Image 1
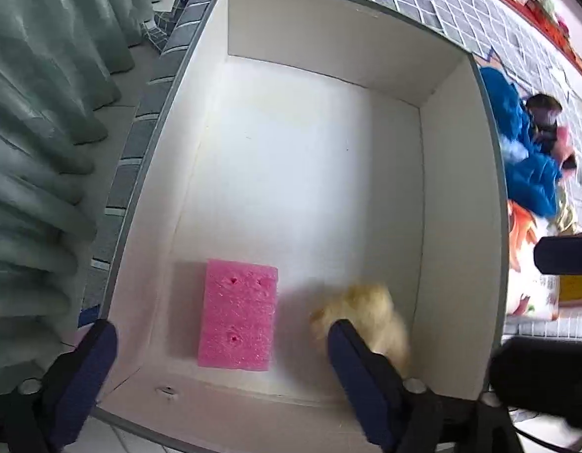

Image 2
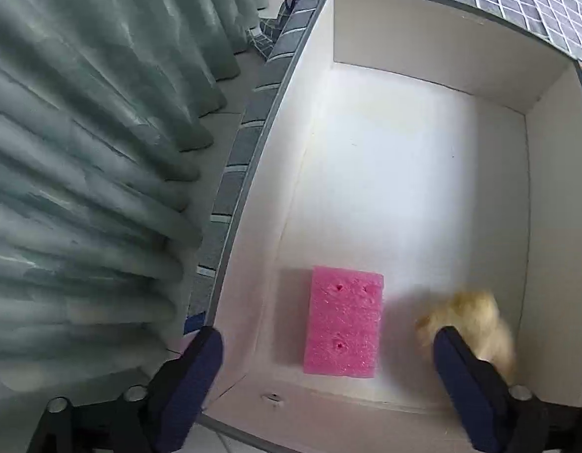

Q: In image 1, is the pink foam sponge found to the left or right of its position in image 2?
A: left
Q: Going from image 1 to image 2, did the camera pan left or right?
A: left
